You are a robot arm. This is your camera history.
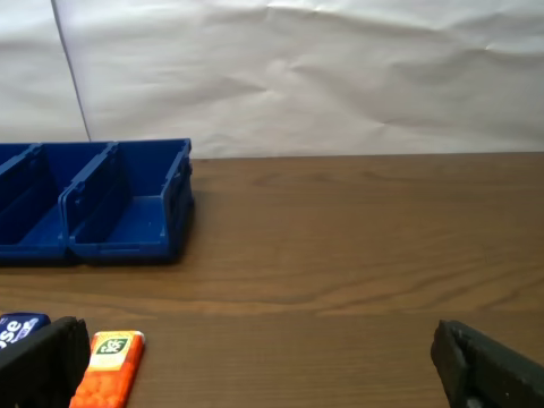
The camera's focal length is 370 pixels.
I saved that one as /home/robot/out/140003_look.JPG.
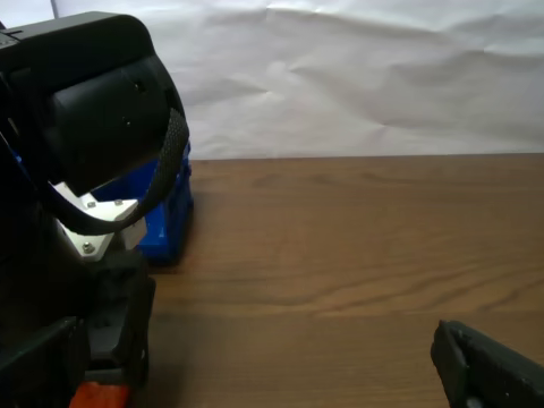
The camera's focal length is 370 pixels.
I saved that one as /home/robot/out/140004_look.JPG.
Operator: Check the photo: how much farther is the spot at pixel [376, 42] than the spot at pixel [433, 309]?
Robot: Around 15.9 centimetres
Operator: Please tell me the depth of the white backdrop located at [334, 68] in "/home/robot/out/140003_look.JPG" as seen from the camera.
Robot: Around 50.1 centimetres
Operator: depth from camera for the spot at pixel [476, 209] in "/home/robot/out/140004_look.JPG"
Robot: Around 47.6 centimetres
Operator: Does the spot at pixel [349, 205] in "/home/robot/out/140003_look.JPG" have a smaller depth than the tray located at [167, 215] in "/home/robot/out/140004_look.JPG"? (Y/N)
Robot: N
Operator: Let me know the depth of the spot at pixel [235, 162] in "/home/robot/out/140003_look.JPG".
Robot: Around 61.1 centimetres
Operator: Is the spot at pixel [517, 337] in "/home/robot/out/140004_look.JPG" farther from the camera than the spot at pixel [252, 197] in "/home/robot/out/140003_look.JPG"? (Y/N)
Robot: N
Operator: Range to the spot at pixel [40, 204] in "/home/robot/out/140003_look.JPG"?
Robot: Around 44.9 centimetres
